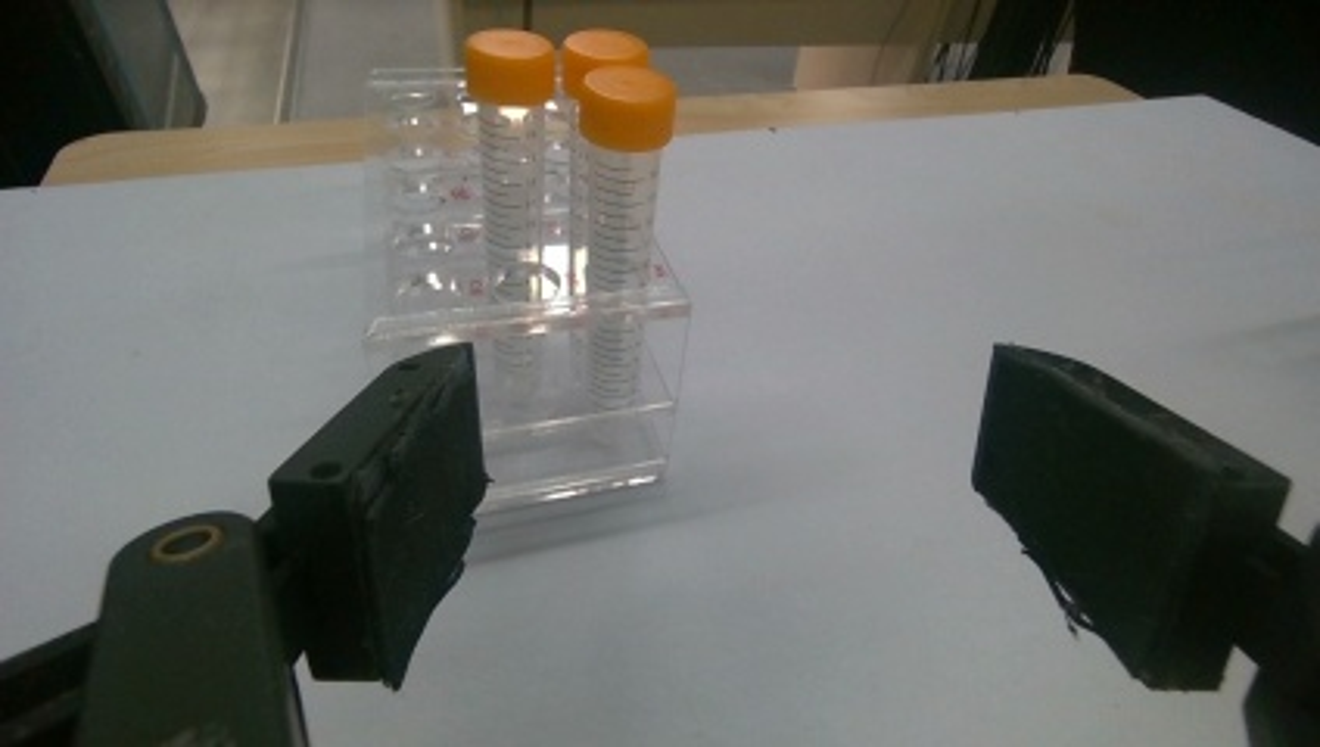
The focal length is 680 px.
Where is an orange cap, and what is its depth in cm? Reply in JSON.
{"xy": [505, 54], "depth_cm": 15.0}
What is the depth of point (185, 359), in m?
0.24
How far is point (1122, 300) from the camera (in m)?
0.32
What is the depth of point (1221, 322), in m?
0.31
